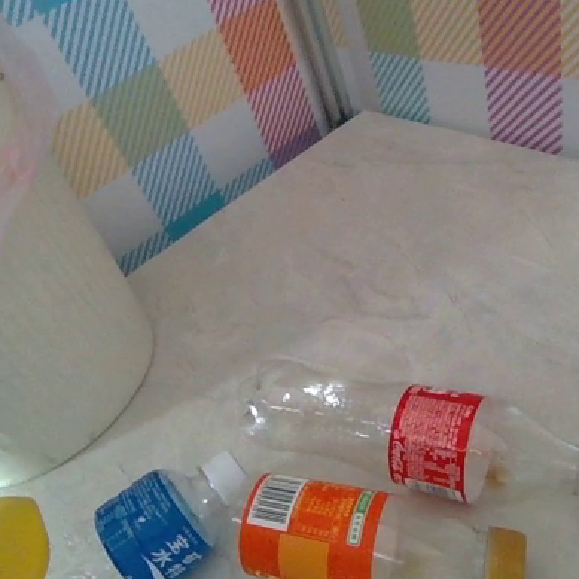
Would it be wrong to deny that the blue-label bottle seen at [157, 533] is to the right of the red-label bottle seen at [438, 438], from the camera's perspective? no
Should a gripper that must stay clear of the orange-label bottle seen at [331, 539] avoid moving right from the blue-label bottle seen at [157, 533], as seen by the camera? yes
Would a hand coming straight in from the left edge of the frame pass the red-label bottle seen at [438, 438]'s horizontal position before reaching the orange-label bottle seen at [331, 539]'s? no
